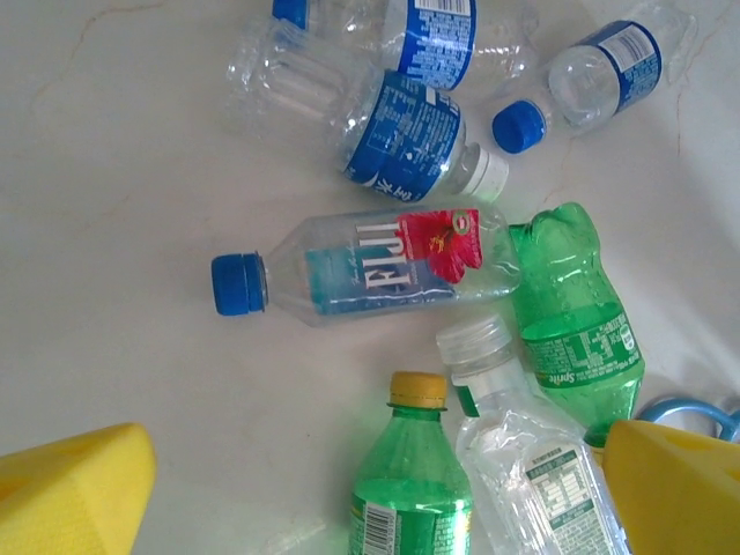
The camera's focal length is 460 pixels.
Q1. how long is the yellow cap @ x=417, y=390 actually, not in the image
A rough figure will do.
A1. About 28 mm.

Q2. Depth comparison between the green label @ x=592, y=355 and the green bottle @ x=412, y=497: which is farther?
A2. The green label.

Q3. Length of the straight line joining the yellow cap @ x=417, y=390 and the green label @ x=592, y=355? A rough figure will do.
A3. About 100 mm.

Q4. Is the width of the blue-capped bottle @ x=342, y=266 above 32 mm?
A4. Yes.

